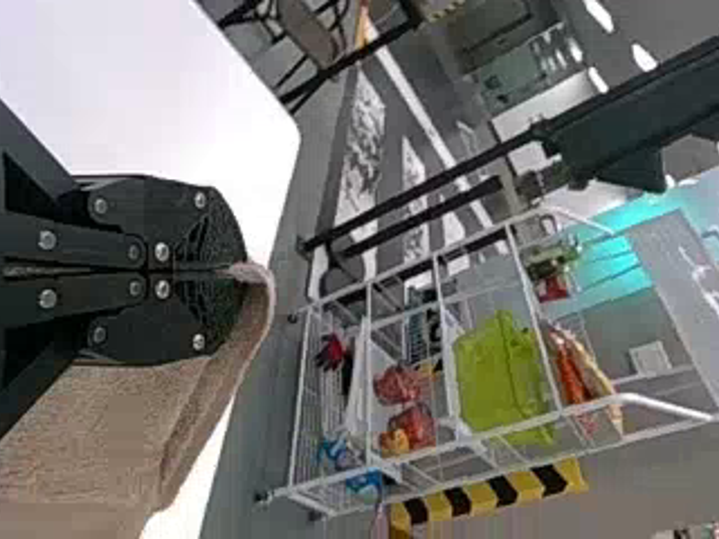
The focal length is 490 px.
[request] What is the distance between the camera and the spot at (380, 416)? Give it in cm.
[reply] It's roughly 153.5 cm from the lens.
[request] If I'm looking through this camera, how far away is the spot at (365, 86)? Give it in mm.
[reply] 4049 mm.
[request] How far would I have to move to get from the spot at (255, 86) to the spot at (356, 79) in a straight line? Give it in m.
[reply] Approximately 3.385 m.
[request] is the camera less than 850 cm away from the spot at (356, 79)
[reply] Yes.
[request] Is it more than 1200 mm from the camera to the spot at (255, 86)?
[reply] No.
